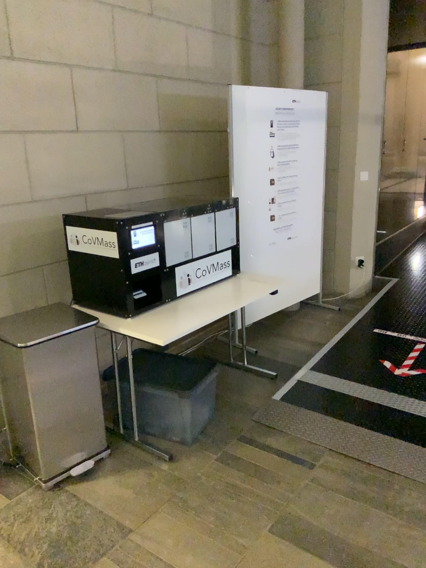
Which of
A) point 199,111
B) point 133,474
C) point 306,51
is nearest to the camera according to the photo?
point 133,474

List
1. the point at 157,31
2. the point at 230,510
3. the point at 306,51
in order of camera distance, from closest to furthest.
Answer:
the point at 230,510
the point at 157,31
the point at 306,51

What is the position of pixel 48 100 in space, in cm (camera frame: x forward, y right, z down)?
(281, -97, -106)

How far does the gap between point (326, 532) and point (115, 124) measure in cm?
272

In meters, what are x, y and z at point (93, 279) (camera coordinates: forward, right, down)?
(2.50, -0.63, 0.01)

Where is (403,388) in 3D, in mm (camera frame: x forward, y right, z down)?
(2910, 1181, 681)

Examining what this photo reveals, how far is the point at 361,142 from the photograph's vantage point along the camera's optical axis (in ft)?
14.2

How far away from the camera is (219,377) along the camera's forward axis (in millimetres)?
3273

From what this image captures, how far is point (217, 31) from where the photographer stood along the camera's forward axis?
401cm

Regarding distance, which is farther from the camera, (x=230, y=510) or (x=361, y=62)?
(x=361, y=62)

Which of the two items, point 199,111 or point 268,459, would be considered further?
point 199,111

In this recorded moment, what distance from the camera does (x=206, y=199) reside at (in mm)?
3920

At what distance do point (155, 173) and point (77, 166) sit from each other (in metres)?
0.73

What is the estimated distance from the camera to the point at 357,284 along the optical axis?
4.72 m

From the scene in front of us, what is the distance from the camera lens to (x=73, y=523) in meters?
2.03

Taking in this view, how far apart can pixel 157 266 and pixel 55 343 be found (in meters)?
0.68

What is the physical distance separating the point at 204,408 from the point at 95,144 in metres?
1.84

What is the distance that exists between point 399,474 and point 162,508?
113 centimetres

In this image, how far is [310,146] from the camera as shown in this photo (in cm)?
408

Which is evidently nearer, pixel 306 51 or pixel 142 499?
pixel 142 499

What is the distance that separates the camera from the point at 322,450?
244cm

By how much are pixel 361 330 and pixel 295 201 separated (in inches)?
47.4

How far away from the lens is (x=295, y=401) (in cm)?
289
